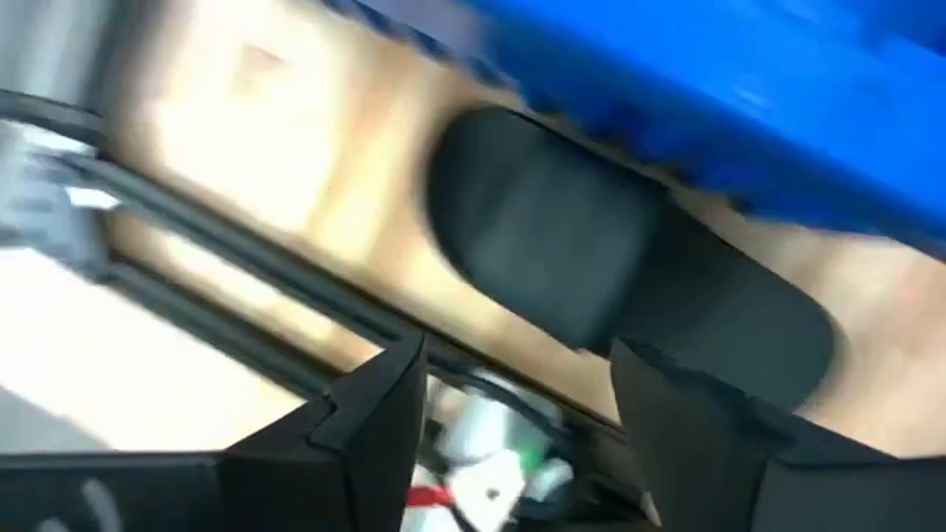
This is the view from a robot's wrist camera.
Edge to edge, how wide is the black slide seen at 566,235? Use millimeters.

Around 84 mm across.

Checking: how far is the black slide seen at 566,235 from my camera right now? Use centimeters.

The depth is 23.1 cm.

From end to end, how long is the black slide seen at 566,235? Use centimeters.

Best guess, 24.3 cm.

